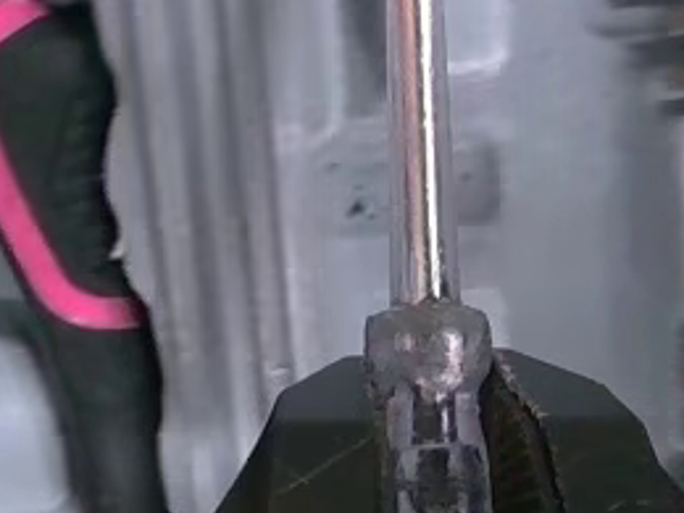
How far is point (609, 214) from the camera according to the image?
0.147 metres

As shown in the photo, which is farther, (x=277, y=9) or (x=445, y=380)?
(x=277, y=9)

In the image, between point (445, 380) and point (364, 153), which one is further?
point (364, 153)

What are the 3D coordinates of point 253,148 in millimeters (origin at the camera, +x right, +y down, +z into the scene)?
(-11, -14, 132)

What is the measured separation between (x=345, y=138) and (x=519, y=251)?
3.0 cm

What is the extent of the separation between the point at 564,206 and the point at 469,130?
1.7 cm

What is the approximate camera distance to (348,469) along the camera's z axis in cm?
7.4

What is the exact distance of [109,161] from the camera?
0.435ft

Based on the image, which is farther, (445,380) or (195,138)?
(195,138)

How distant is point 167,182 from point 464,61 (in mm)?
41

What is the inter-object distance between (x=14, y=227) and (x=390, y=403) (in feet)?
0.196

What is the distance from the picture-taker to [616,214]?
0.147 meters

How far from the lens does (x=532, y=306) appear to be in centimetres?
14.7

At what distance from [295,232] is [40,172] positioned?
0.107ft

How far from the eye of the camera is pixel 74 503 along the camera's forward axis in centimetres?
14.0

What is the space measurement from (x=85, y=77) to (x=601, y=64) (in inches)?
2.73

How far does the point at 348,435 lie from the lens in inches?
3.09

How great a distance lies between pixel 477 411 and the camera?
9.2cm

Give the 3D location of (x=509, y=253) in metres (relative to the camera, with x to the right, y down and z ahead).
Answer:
(0.023, 0.000, 0.146)

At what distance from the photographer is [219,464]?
5.34 inches

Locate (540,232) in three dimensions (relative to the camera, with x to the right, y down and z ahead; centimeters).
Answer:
(2.8, -0.3, 14.6)
